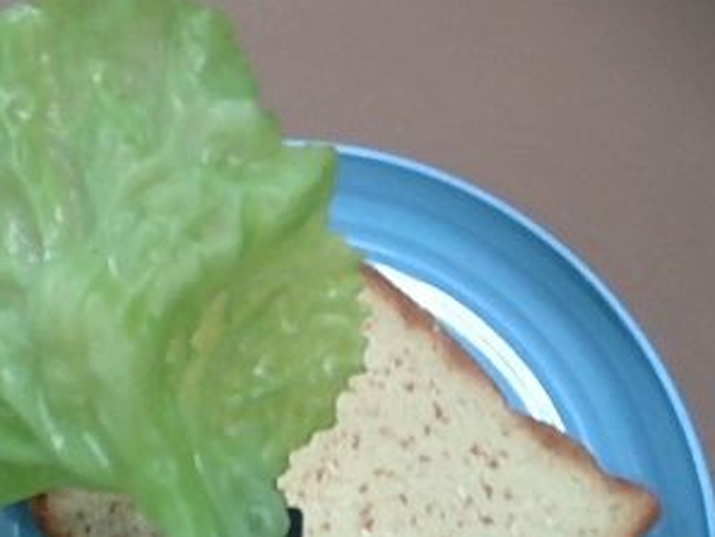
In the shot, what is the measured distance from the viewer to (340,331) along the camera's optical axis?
0.500 feet

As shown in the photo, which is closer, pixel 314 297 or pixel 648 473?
pixel 314 297

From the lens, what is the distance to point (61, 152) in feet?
0.459

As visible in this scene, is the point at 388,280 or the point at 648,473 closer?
the point at 648,473

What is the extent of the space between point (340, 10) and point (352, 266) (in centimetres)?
21.2

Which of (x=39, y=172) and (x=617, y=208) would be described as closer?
(x=39, y=172)

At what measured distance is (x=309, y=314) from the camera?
150 millimetres

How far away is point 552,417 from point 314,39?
16.1 centimetres

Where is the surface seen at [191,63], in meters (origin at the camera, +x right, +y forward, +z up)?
(-0.027, 0.146, 0.033)

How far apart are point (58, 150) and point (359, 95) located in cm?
19.4

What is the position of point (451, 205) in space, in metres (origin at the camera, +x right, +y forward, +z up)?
(0.027, 0.275, 0.019)

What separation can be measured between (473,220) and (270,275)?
13.7 centimetres

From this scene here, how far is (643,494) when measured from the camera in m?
0.233

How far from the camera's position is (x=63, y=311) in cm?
13.2

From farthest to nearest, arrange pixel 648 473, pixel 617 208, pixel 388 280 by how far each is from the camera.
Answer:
pixel 617 208
pixel 388 280
pixel 648 473

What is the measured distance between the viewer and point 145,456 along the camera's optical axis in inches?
5.24

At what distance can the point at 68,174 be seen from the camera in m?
0.139

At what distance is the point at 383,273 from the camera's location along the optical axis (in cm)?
27.1

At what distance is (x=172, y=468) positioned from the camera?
0.134m

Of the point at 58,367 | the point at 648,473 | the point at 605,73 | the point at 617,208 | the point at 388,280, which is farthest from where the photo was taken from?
the point at 605,73

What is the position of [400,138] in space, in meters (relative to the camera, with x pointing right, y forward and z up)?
(0.014, 0.316, 0.044)

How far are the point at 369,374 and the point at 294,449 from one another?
8.6 cm

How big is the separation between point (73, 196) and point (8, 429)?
38 millimetres
